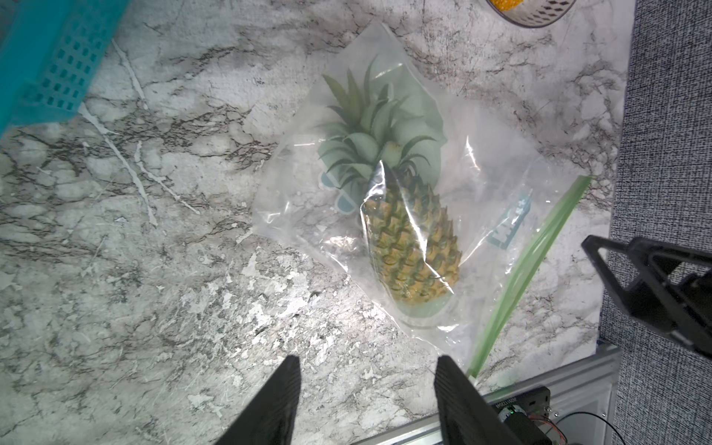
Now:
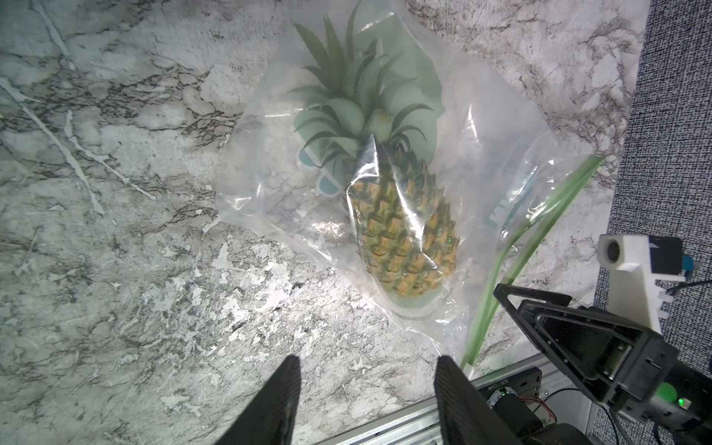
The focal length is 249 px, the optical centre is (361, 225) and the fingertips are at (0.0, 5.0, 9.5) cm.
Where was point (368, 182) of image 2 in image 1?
[380, 201]
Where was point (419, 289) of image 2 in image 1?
[425, 296]
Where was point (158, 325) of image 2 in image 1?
[191, 326]
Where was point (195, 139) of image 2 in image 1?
[236, 164]
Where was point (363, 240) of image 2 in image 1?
[376, 251]
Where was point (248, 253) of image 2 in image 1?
[273, 262]
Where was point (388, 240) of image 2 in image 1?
[397, 251]
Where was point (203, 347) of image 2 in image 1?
[229, 349]
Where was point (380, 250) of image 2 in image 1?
[390, 260]
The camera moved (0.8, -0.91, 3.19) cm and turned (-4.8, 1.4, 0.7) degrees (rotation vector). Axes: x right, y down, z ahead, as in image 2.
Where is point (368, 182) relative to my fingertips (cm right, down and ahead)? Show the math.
Match in image 1: (380, 201)
Lens distortion: small
Corrected for the turn = (380, 201) rotated by (4.8, -1.4, -0.7) degrees = (374, 180)
Shift in x = 374 - 368 = 6 px, too small to triangulate
Estimated depth ≈ 20.8 cm
Right of the camera ≈ 0.6 cm
Down from the camera ≈ -3.4 cm
Offset = (right, down, depth) - fingertips = (0.6, -3.4, 20.8) - (0.0, 5.0, 9.5) = (0.6, -8.4, 11.3) cm
Would the fingertips close on that exact spot? no
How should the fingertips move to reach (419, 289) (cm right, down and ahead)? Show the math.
Match in image 1: (425, 296)
Lens distortion: small
Corrected for the turn = (425, 296) rotated by (4.8, -1.4, -0.7) degrees = (418, 273)
Shift in y = 273 - 289 = -16 px
Pixels from centre = 273 - 225 = 48 px
Depth = (focal length × move down - pixels from centre × move ahead) / shift = (249 × (-0.91) - 48 × 3.19) / (-16) = (-226.59 - 153.12) / (-16) = -379.71 / (-16) = 23.7 cm
Right of the camera ≈ 5.5 cm
Down from the camera ≈ 5.7 cm
Offset = (right, down, depth) - fingertips = (5.5, 5.7, 23.7) - (0.0, 5.0, 9.5) = (5.5, 0.7, 14.2) cm
Would the fingertips close on that exact spot? no
